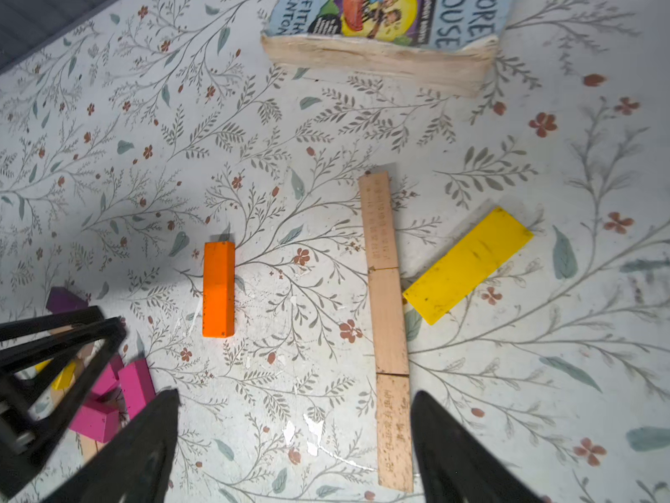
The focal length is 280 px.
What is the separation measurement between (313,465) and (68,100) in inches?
22.17

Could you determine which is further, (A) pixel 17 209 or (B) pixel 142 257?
(A) pixel 17 209

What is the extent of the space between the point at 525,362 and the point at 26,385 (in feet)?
1.022

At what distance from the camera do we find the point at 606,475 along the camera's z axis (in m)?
0.208

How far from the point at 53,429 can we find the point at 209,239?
0.189 m

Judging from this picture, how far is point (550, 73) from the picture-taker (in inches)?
9.20

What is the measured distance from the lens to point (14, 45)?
0.425 metres

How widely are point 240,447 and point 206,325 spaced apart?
0.371ft

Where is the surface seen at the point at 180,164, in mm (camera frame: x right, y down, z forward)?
(-185, -97, 312)

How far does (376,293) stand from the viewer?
235 millimetres

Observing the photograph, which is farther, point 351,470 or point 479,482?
point 351,470

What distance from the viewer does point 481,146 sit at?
9.46 inches

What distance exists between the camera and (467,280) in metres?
0.221

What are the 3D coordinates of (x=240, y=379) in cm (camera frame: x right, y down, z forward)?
(-9.5, 11.8, 27.1)

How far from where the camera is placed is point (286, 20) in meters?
0.255

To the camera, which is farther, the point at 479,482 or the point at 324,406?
the point at 324,406

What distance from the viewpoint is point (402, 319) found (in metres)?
0.229
